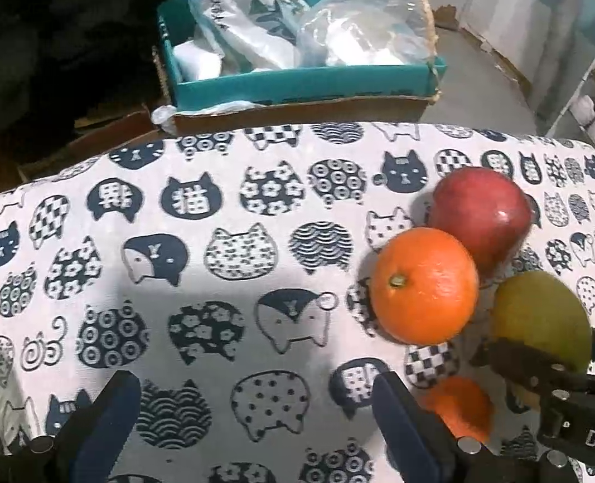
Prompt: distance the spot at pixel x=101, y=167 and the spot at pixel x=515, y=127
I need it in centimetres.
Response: 130.3 cm

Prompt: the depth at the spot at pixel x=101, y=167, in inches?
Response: 7.8 in

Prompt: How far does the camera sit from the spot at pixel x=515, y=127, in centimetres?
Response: 102.2 cm

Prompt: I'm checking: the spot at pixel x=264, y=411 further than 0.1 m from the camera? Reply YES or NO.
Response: YES

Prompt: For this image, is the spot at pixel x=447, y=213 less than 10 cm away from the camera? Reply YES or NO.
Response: NO

